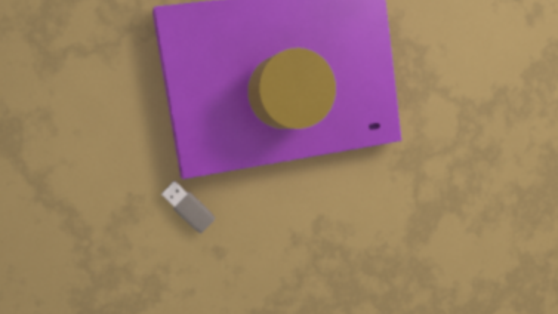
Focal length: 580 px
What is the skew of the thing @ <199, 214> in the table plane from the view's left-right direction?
45°

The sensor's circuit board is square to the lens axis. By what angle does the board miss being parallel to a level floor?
16°

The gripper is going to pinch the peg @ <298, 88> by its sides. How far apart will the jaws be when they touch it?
5 cm

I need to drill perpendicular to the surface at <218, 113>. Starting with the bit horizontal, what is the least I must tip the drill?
90°

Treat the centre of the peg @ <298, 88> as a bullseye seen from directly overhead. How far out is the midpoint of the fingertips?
11 cm

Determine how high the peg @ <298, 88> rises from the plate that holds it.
3 cm

